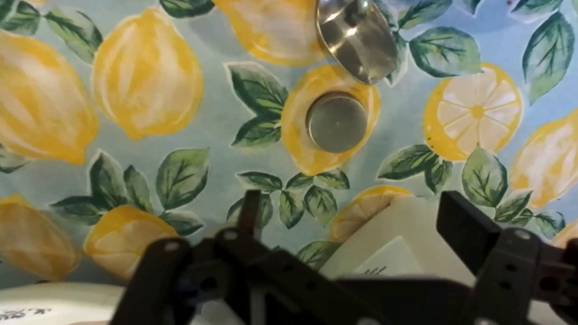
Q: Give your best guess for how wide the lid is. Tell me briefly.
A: roughly 42 mm
